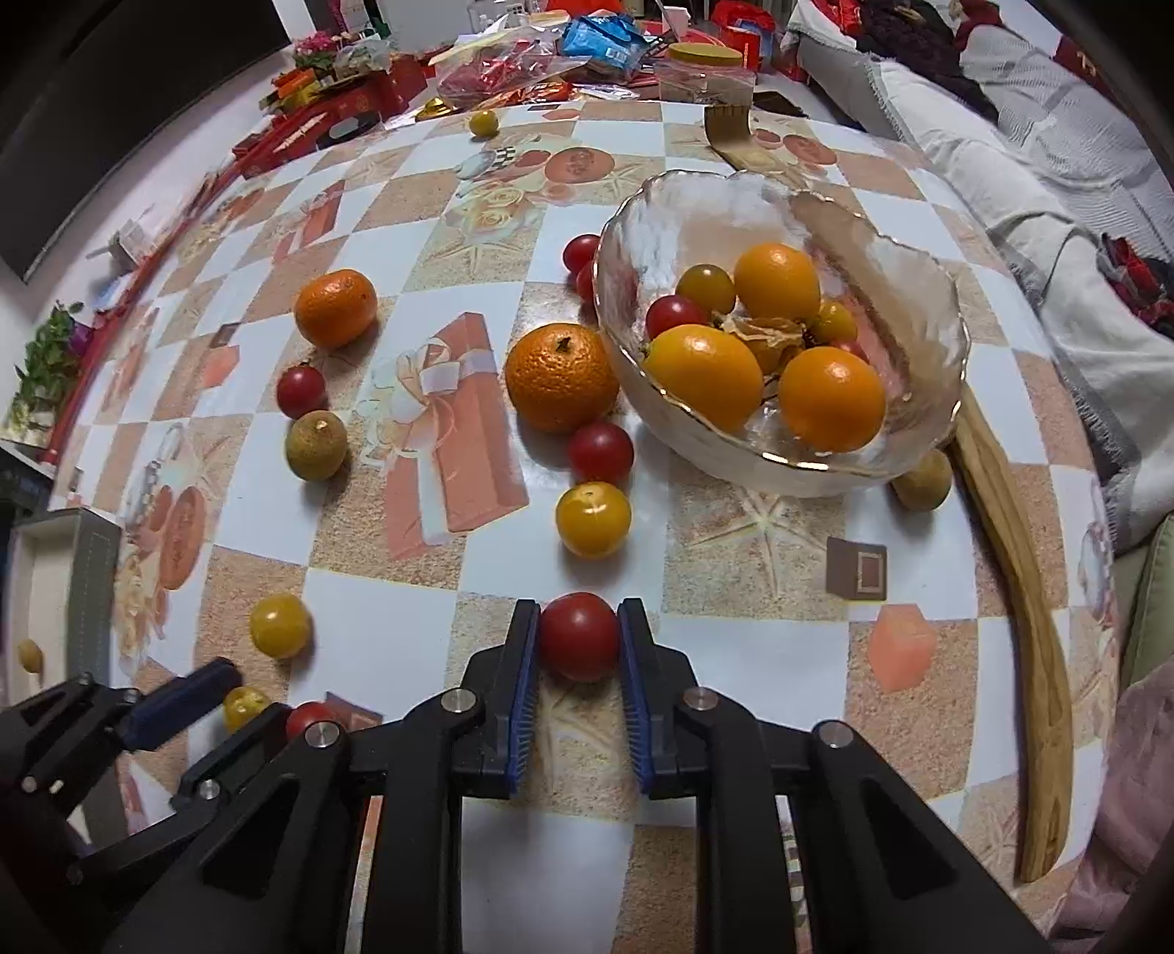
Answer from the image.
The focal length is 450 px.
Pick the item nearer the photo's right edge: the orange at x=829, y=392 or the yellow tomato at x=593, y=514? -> The orange.
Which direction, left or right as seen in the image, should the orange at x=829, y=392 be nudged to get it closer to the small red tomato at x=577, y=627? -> Left.
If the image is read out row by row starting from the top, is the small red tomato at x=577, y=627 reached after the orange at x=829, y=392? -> Yes.
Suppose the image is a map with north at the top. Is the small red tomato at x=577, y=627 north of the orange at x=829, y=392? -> No.
